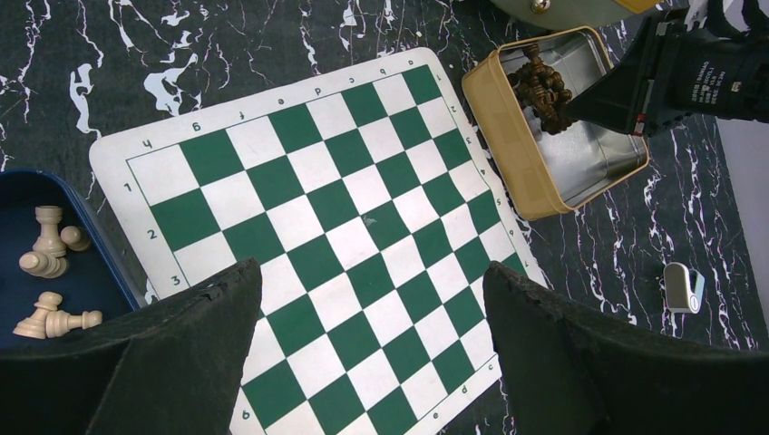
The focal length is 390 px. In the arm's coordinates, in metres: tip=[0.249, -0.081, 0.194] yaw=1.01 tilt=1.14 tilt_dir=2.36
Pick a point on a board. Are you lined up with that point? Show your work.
Board: at (324, 177)
Where the gripper would land if lowered vertically: (272, 285)
Error right in the image ≈ 0.039 m
Error up in the image ≈ 0.094 m
Image right, in the arm's axes = (cos(yaw), sin(yaw)) = (cos(1.01), sin(1.01)) = (0.532, 0.847)
Image up, in the arm's axes = (-sin(yaw), cos(yaw)) = (-0.847, 0.532)
Move = error right × image right + error up × image up = 0.039 × (0.532, 0.847) + 0.094 × (-0.847, 0.532) = (-0.059, 0.083) m
Target = tip + move = (0.249, -0.081) + (-0.059, 0.083) = (0.190, 0.002) m
Distance to move = √((-0.059)² + 0.083²) = 0.102 m
Lined up (within 0.02 m)? 0.102 ≥ 0.02, so no
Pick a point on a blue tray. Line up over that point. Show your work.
Blue tray: at (94, 287)
Where the gripper would land if lowered vertically: (272, 285)
Error right in the image ≈ -0.116 m
Error up in the image ≈ -0.005 m
Image right, in the arm's axes = (cos(yaw), sin(yaw)) = (cos(1.01), sin(1.01)) = (0.532, 0.847)
Image up, in the arm's axes = (-sin(yaw), cos(yaw)) = (-0.847, 0.532)
Move = error right × image right + error up × image up = -0.116 × (0.532, 0.847) + (-0.005) × (-0.847, 0.532) = (-0.057, -0.101) m
Target = tip + move = (0.249, -0.081) + (-0.057, -0.101) = (0.192, -0.182) m
Distance to move = √((-0.057)² + (-0.101)²) = 0.116 m
Already lined up (within 0.02 m)? 0.116 ≥ 0.02, so no
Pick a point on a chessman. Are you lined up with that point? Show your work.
Chessman: at (538, 85)
Where the gripper would land if lowered vertically: (272, 285)
Error right in the image ≈ 0.288 m
Error up in the image ≈ 0.239 m
Image right, in the arm's axes = (cos(yaw), sin(yaw)) = (cos(1.01), sin(1.01)) = (0.532, 0.847)
Image up, in the arm's axes = (-sin(yaw), cos(yaw)) = (-0.847, 0.532)
Move = error right × image right + error up × image up = 0.288 × (0.532, 0.847) + 0.239 × (-0.847, 0.532) = (-0.049, 0.371) m
Target = tip + move = (0.249, -0.081) + (-0.049, 0.371) = (0.200, 0.290) m
Distance to move = √((-0.049)² + 0.371²) = 0.374 m
Lined up (within 0.02 m)? 0.374 ≥ 0.02, so no
